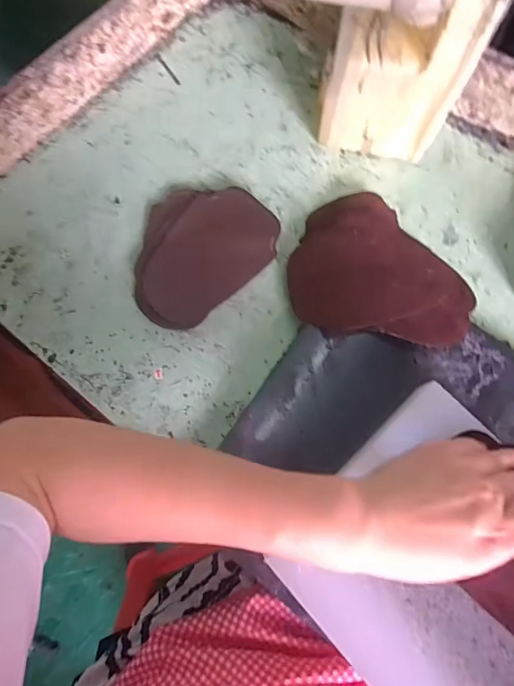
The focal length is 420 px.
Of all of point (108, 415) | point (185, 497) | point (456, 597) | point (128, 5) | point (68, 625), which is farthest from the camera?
point (68, 625)

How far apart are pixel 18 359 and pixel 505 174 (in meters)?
0.571

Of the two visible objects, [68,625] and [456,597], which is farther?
[68,625]

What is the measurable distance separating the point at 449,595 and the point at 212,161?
1.499 feet

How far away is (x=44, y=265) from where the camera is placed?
418 millimetres

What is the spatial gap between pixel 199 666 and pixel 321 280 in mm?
363

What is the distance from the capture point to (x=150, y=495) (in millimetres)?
246

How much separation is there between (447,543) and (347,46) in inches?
16.17

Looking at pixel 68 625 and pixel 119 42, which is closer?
pixel 119 42

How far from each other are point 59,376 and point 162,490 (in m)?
0.207

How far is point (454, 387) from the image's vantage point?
39.5 centimetres

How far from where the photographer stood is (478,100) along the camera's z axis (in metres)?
0.471

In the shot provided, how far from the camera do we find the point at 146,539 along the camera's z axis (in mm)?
243

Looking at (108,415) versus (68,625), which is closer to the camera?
(108,415)

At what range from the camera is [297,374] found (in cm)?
38.5

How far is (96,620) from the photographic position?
99.5 cm

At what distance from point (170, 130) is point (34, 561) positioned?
44.7cm

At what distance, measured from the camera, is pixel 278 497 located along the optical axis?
260 mm

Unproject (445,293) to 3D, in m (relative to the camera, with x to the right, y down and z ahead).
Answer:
(0.179, -0.049, 0.409)

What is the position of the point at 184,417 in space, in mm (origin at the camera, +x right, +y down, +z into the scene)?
(-70, 69, 395)

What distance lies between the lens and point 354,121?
0.433 metres

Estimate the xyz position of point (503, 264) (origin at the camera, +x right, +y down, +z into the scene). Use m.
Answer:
(0.263, -0.086, 0.459)

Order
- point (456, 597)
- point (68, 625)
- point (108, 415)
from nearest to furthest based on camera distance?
point (456, 597) < point (108, 415) < point (68, 625)
